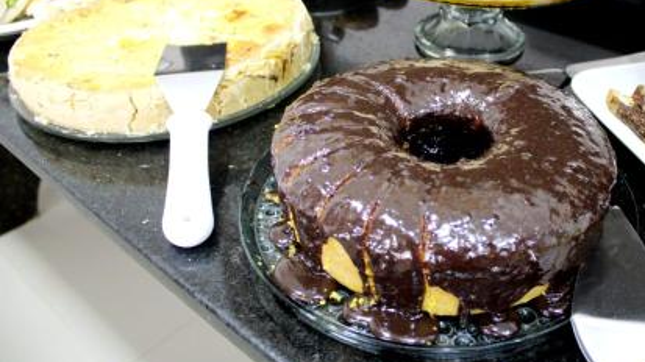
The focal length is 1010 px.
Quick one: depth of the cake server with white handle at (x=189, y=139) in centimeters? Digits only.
87.3
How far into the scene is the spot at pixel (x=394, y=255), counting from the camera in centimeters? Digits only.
73.2
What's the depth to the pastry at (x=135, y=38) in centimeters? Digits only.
102.6
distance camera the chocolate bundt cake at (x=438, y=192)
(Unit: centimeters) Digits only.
74.1
